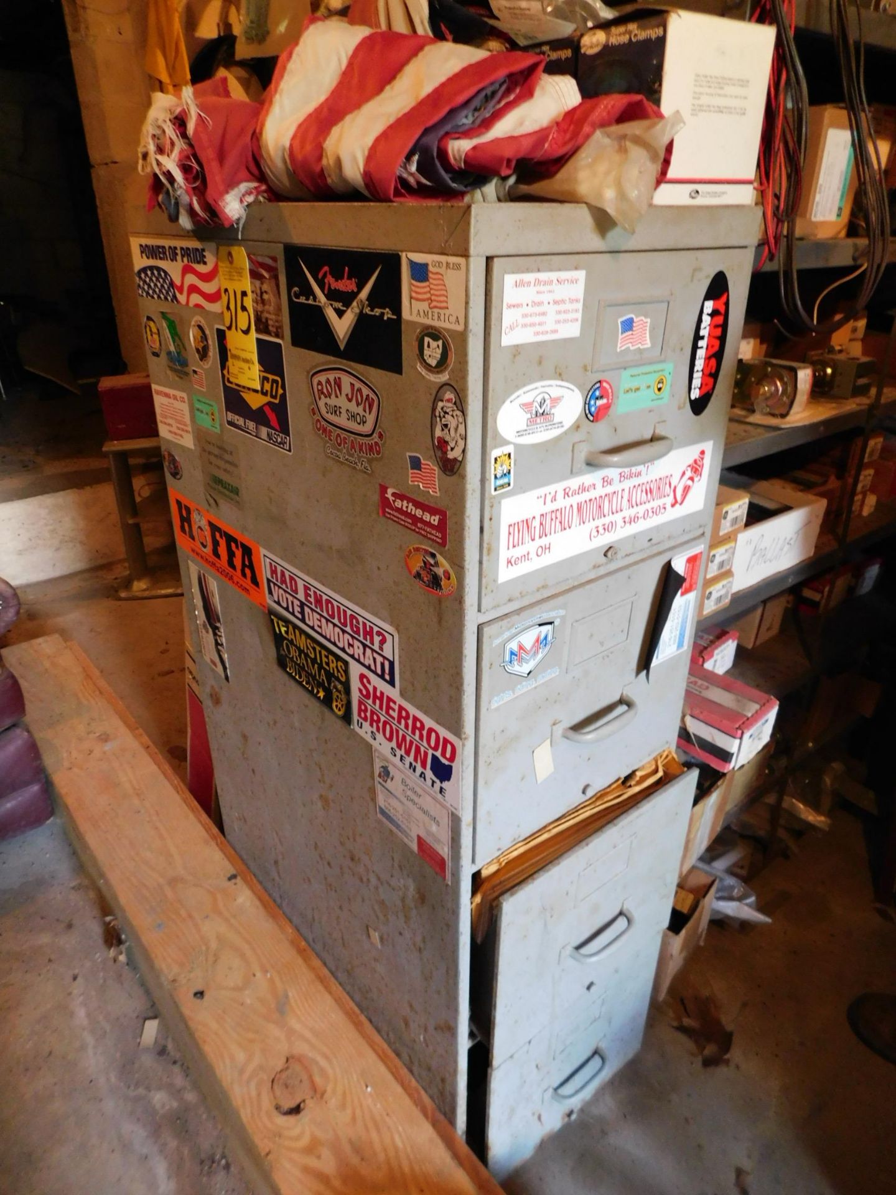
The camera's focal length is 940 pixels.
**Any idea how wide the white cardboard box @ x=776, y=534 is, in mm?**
222

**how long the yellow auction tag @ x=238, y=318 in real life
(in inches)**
7

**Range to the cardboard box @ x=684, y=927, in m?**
1.70

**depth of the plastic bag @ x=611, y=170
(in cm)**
87

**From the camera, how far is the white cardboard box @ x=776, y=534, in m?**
1.67

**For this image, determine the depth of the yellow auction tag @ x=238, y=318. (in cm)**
116

